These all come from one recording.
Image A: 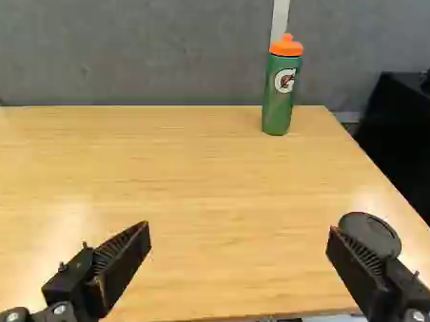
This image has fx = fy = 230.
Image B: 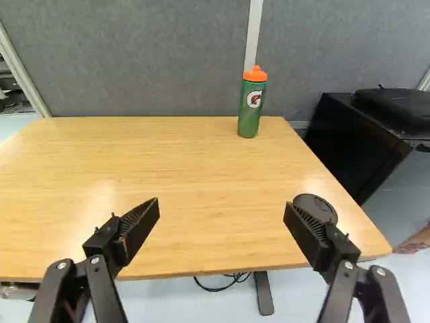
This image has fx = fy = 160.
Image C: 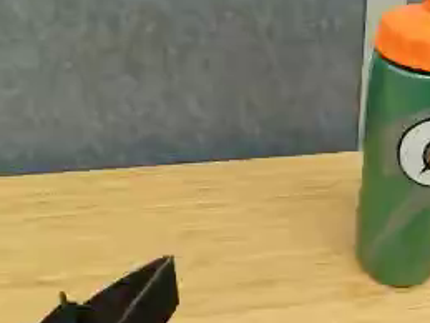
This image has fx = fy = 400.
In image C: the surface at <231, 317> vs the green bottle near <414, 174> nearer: The green bottle near <414, 174>.
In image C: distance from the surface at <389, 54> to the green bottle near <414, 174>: 74 mm.
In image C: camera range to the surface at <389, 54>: 200 mm.
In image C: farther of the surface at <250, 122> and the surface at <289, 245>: The surface at <250, 122>.
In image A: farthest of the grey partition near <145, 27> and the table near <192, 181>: The grey partition.
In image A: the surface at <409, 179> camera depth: 555 mm.
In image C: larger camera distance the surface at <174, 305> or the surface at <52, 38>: The surface at <52, 38>.
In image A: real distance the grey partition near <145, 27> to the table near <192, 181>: 454 mm.
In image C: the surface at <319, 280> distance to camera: 309 mm.
